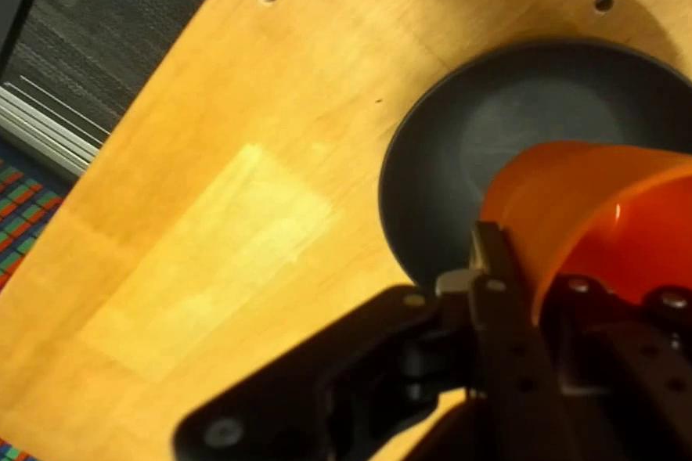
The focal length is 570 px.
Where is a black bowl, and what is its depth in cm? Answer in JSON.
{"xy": [568, 88], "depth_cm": 31.4}
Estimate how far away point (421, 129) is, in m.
0.29
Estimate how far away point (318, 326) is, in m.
0.45
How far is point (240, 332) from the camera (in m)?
0.46
